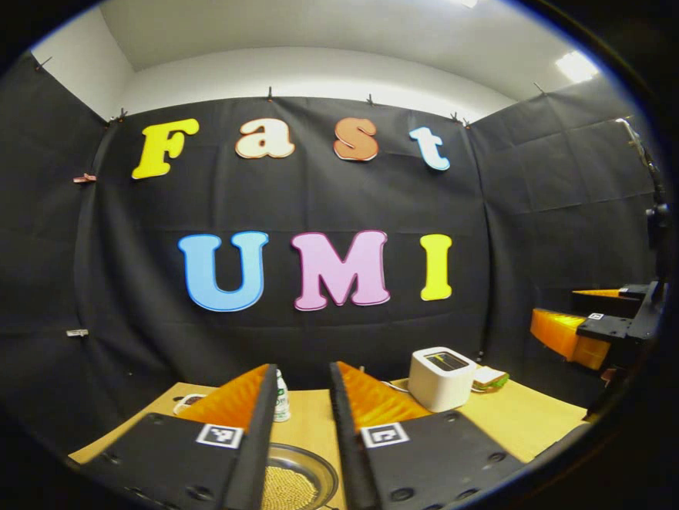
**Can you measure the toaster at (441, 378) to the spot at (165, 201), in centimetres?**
112.0 centimetres.

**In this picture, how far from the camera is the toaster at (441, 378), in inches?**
19.4 inches.

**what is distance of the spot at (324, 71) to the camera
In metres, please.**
0.993 metres.

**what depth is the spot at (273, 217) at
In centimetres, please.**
84.8 centimetres.

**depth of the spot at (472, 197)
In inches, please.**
40.2 inches.

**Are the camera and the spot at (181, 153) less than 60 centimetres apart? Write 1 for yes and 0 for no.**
0

